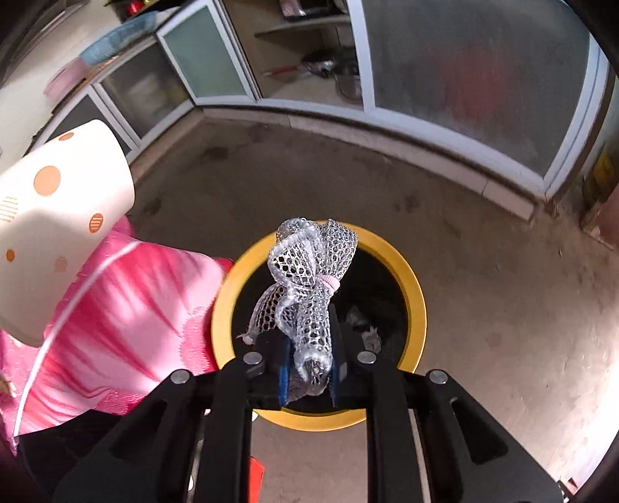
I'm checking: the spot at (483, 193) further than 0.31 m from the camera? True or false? true
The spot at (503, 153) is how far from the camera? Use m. 0.429 m
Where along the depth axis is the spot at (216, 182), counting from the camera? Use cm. 88.1 cm
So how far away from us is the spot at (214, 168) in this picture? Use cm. 93.7 cm
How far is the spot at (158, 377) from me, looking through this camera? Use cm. 19.1 cm
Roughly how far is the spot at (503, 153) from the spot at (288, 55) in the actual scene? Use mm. 966 mm
